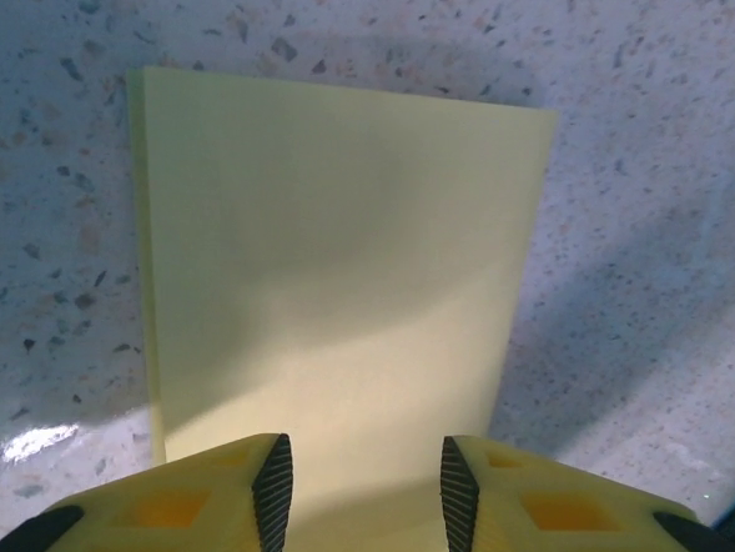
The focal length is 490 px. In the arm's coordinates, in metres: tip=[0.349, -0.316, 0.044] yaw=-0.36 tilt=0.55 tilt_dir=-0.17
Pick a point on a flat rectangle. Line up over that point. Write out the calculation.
Flat rectangle: pixel (333, 255)
Spot straight below the gripper: (301, 381)
Offset right in the picture ≈ 0.009 m
Offset up in the picture ≈ 0.031 m
Picture right, in the arm's axes = (cos(yaw), sin(yaw)) = (cos(-0.36), sin(-0.36)) = (0.936, -0.352)
Picture up, in the arm's axes = (-sin(yaw), cos(yaw)) = (0.352, 0.936)
Move = offset right · picture right + offset up · picture up = 0.009 · (0.936, -0.352) + 0.031 · (0.352, 0.936) = (0.019, 0.026) m
Target = tip + move = (0.349, -0.316) + (0.019, 0.026) = (0.368, -0.290) m
Length of the move = √(0.019² + 0.026²) = 0.032 m
Already lined up (within 0.02 m)? 0.032 ≥ 0.02, so no
